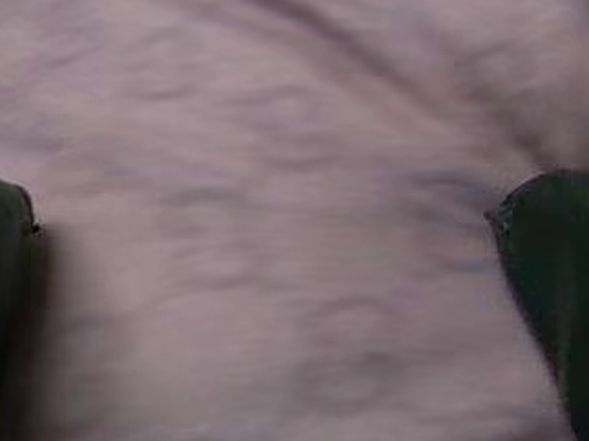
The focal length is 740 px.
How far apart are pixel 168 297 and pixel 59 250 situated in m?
0.019

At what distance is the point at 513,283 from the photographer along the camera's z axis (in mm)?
99

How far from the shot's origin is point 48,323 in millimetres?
97

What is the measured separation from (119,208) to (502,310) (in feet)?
0.176

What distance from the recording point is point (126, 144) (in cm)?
11.3

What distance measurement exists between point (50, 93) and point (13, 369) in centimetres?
5.0

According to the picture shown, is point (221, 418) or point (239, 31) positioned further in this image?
point (239, 31)

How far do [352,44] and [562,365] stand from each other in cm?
5.5

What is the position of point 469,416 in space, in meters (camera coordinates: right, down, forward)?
(0.020, 0.022, 0.090)

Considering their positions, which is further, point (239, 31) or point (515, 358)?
point (239, 31)

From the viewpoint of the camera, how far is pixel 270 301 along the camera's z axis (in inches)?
3.81

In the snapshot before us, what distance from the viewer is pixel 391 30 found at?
0.113 m

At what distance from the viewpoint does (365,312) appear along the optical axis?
3.81 inches

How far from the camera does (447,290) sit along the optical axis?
0.099 meters

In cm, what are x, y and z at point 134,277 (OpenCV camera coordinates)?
(-2.2, 0.8, 10.0)

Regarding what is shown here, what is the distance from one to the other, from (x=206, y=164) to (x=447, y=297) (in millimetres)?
39

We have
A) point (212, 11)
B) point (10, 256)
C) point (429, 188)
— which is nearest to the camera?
point (10, 256)

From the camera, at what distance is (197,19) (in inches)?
4.97

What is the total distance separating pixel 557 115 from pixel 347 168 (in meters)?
0.029

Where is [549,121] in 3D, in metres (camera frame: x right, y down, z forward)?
(0.034, -0.014, 0.103)

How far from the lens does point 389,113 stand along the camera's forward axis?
0.362ft

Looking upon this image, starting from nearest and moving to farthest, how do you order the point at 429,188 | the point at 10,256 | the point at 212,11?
the point at 10,256 < the point at 429,188 < the point at 212,11

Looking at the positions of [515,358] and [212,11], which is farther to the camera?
[212,11]
